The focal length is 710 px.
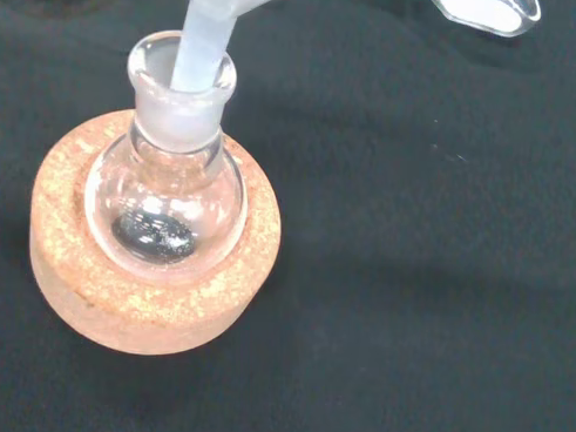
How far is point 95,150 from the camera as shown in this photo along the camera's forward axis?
231 mm

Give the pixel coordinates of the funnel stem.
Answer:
(201, 42)

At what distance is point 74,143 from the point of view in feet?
0.755

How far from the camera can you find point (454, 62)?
0.357 m

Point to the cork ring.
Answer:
(154,295)

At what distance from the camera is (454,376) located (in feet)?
0.889

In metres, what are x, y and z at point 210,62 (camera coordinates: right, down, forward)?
(-0.018, -0.036, 0.168)

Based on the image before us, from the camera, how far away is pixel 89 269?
0.696 ft

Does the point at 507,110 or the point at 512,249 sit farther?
the point at 507,110

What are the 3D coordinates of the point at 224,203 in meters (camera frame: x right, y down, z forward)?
(-0.020, -0.004, 0.222)

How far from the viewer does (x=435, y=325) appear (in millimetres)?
279

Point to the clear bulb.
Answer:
(165, 195)

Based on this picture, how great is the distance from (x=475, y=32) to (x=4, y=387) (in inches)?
11.07

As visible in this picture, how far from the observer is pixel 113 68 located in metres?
0.286

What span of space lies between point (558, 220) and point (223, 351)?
0.175 metres

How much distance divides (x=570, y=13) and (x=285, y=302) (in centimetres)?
26.3

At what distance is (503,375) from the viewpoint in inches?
10.97

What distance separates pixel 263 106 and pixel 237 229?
9.0cm

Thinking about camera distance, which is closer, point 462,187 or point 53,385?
point 53,385

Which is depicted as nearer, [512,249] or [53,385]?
[53,385]
